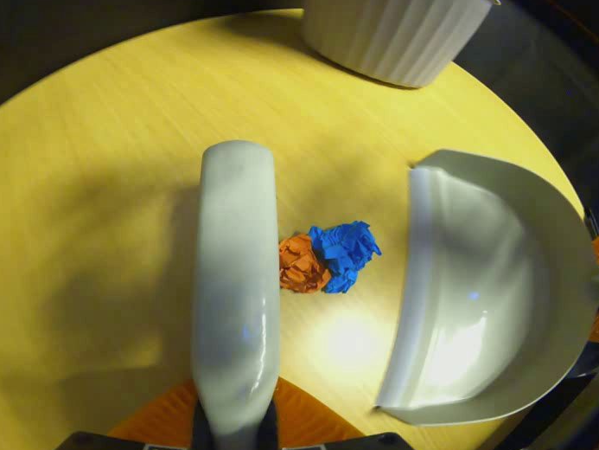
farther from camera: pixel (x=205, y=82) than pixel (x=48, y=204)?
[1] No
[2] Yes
[2] Yes
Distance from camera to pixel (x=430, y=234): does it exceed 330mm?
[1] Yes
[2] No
[2] No
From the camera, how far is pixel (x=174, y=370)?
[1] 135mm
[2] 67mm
[1] 135mm
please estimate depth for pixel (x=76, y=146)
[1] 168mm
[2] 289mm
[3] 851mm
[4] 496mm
[1] 168mm
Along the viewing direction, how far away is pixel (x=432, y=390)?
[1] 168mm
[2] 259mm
[1] 168mm
